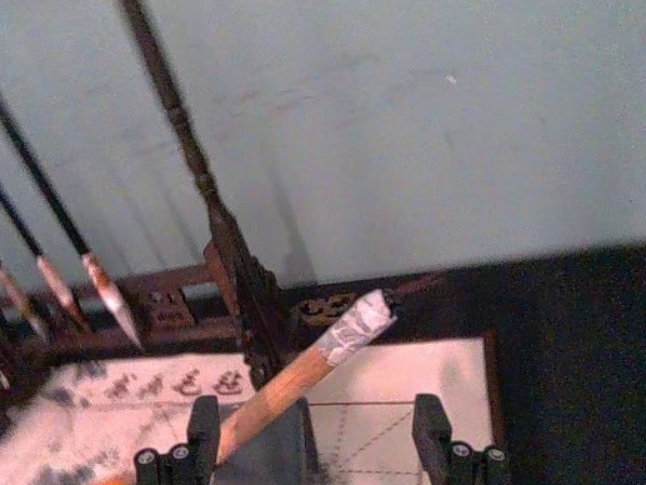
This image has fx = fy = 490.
Question: Camera-to-point (305,305) range?
Options: 62.2 cm | 21.1 cm | 43.4 cm | 30.3 cm
Answer: 43.4 cm

Question: Estimate the camera's range to point (321,45).
Options: 330.2 cm | 35.4 cm | 156.8 cm | 74.5 cm
Answer: 35.4 cm

Question: From where the camera is, is point (419,48) the more distant one compared to point (437,238)?
Options: Yes | No
Answer: No

Question: Could you estimate how far point (60,164) is from the camera?
Options: 76.5 cm | 27.0 cm | 128.9 cm | 45.4 cm
Answer: 45.4 cm

